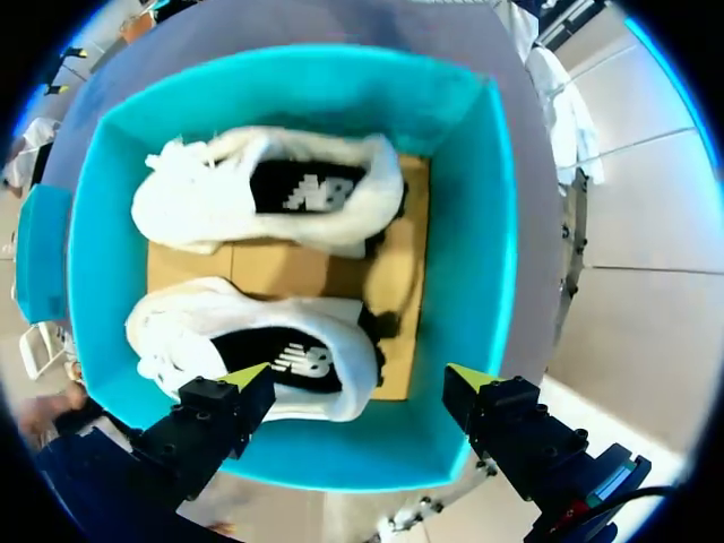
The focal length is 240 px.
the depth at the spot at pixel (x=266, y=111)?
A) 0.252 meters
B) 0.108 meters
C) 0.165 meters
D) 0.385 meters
C)
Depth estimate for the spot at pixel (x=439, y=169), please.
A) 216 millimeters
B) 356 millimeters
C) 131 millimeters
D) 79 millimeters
A)
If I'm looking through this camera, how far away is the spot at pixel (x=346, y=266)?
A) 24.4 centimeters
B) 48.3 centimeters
A)
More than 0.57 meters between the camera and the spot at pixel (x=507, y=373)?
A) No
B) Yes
A)
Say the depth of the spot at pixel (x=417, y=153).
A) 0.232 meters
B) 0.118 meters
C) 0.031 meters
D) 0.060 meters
A)
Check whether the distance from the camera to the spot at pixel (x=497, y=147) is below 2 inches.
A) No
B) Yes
A)
